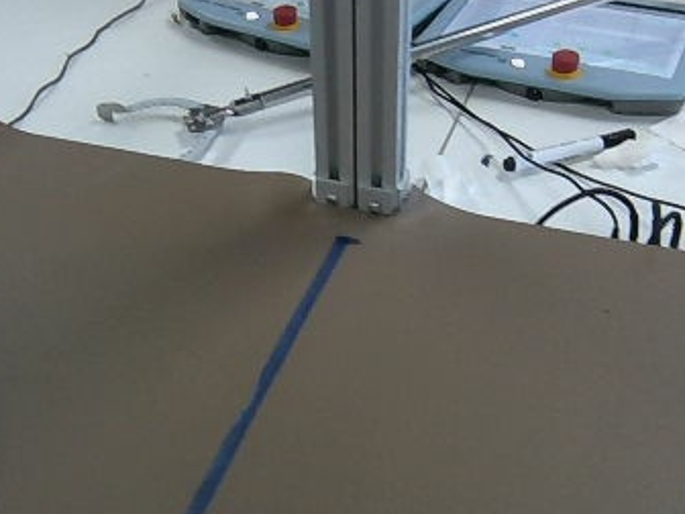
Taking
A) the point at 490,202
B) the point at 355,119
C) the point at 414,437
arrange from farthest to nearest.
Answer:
the point at 490,202
the point at 355,119
the point at 414,437

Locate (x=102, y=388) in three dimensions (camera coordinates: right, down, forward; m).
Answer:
(-0.146, 0.080, 0.567)

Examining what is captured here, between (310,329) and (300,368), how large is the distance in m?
0.034

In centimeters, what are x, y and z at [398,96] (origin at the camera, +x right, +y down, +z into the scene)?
(3.7, -10.5, 62.7)

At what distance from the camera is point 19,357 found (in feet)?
1.930

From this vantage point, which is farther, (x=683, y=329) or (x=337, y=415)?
(x=683, y=329)

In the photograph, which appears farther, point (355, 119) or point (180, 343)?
point (355, 119)

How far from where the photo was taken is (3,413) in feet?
1.814

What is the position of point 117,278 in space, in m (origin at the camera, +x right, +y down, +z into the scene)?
(-0.156, 0.015, 0.647)

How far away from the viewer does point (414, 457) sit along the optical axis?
0.524 metres

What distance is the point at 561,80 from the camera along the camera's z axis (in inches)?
39.32

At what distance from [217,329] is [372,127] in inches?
6.83

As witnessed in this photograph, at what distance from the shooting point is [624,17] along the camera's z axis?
1.107m

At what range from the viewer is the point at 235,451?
0.528m

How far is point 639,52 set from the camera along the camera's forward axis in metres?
1.044

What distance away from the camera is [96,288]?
64.0cm

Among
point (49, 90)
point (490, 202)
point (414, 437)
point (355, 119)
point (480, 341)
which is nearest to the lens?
point (414, 437)

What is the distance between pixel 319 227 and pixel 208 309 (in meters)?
0.112

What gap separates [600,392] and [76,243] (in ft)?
1.232

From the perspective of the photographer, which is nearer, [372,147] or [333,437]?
[333,437]

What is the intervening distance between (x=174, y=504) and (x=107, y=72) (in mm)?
721

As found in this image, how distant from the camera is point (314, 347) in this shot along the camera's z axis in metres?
0.593

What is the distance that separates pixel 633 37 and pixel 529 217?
1.095 ft
